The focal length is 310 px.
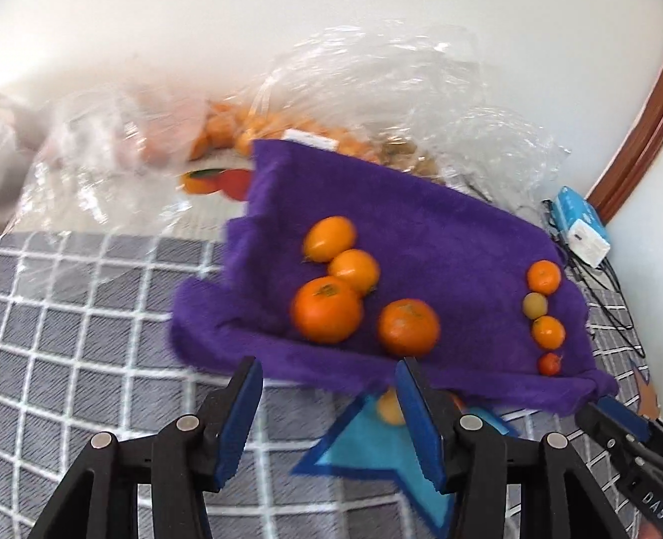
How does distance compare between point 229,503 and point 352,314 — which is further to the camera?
point 352,314

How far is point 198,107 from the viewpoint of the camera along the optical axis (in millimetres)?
258

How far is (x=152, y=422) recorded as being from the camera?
136 millimetres

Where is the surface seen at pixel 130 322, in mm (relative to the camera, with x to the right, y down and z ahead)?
(-132, 33, 169)

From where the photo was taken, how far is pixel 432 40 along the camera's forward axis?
218 millimetres

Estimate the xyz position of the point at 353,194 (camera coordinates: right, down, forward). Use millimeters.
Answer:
(21, -71, 287)

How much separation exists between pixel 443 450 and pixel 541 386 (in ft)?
0.577

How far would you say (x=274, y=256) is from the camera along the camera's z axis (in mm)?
216

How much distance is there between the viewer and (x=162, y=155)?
8.50 inches

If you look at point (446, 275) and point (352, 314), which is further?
point (446, 275)

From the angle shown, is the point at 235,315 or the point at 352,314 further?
the point at 352,314

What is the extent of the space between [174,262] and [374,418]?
17.4 centimetres

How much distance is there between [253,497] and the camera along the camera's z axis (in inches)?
5.08

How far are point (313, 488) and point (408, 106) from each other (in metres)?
0.388

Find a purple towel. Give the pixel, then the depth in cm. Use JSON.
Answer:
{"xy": [434, 248], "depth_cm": 28.1}

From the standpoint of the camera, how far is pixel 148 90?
0.777ft

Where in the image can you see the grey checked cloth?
(59, 363)

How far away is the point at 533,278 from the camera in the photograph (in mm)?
278

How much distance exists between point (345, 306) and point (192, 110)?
242 millimetres
